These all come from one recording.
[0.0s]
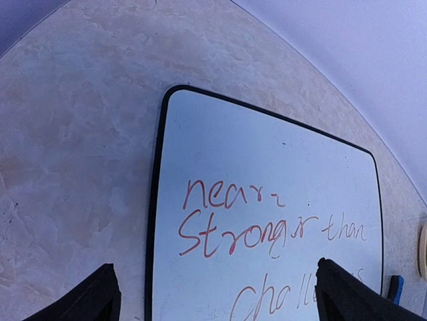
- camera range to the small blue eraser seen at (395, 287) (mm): 331
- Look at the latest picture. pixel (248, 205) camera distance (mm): 243
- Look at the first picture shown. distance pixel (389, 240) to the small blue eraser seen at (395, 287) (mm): 105
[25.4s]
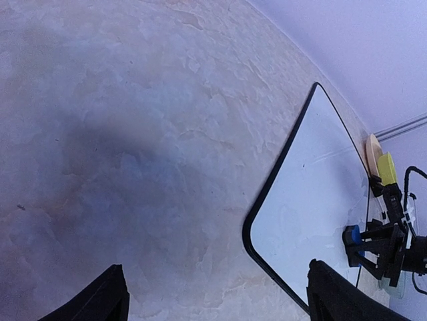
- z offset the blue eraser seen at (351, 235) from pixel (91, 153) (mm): 179
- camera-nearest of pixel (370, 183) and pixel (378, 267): pixel (378, 267)
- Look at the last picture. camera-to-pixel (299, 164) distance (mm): 304
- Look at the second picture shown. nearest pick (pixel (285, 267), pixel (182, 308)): pixel (182, 308)
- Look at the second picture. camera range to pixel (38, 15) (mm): 134
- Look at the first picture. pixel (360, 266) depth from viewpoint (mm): 305
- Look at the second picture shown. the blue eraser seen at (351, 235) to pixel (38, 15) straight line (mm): 482
